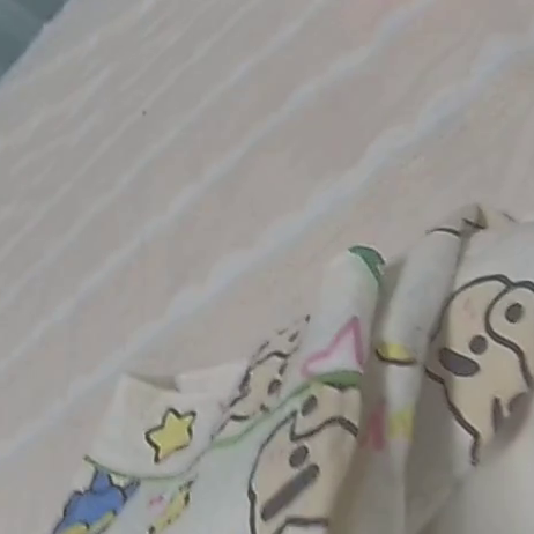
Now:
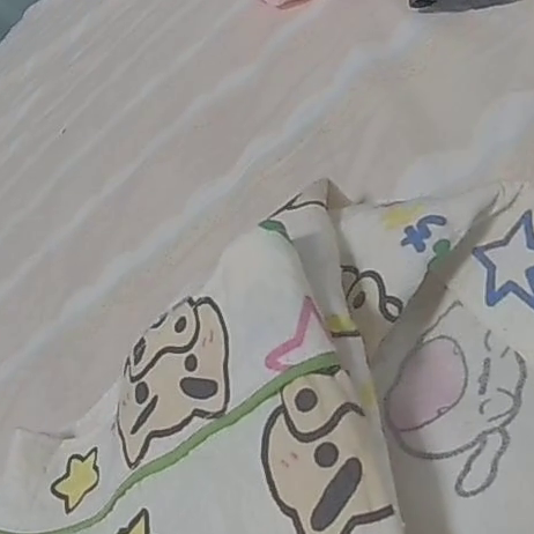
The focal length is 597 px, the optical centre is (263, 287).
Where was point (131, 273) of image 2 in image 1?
[247, 273]
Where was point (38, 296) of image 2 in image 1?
[135, 291]
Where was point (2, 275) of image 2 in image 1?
[88, 265]
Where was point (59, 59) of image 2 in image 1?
[127, 35]
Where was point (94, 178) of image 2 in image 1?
[188, 165]
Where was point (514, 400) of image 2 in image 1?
out of view
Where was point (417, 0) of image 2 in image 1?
out of view
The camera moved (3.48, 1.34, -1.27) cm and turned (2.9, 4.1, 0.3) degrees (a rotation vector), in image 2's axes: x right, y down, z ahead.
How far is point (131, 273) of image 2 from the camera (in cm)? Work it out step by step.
Same point in image 1: (247, 273)
Lens distortion: small
Corrected for the turn = (247, 273) rotated by (-2.9, -4.1, -0.3) degrees = (204, 303)
Shift in x = 204 - 131 = 73 px
Pixels from centre = 204 - 263 = -59 px
Depth = (focal length × move right - pixels from centre × move ahead) / shift = (597 × 3.48 - (-59) × (-1.27)) / 73 = (2077.56 - 74.93) / 73 = 2002.63 / 73 = 27.4 cm
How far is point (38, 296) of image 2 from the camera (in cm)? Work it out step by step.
Same point in image 1: (135, 291)
Lens distortion: too large to triangulate
Depth by eye ≈ 32.4 cm
